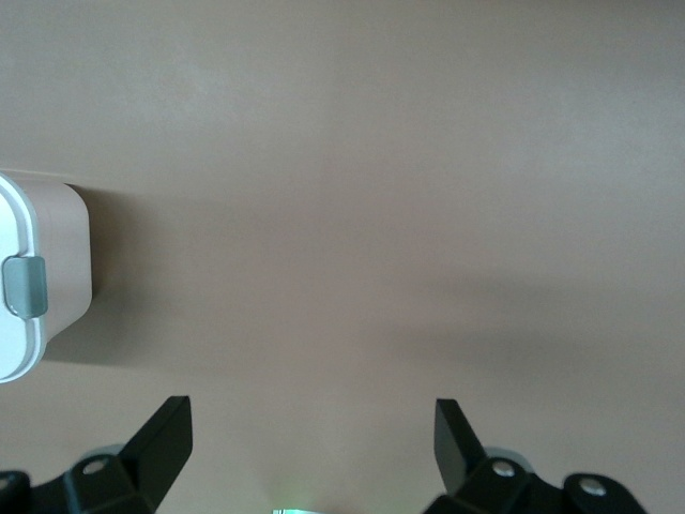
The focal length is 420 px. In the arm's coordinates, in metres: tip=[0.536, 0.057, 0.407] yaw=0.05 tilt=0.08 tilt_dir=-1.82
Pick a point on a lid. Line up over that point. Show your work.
Lid: pixel (23, 265)
Where the gripper would land: (341, 245)
Gap right in the picture ≈ -0.313 m
Gap up in the picture ≈ 0.009 m (measured parallel to the ground, though from here the point appears below the landing spot)
Picture right, in the arm's axes = (cos(yaw), sin(yaw)) = (cos(0.05), sin(0.05)) = (0.999, 0.050)
Picture up, in the arm's axes = (-sin(yaw), cos(yaw)) = (-0.050, 0.999)
Move = gap right × picture right + gap up × picture up = -0.313 × (0.999, 0.050) + 0.009 × (-0.050, 0.999) = (-0.313, -0.007) m
New position = tip + move = (0.536, 0.057) + (-0.313, -0.007) = (0.223, 0.050) m
Length of the move = √((-0.313)² + (-0.007)²) = 0.313 m
Lined up to begin with (within 0.02 m)? 0.313 ≥ 0.02, so no
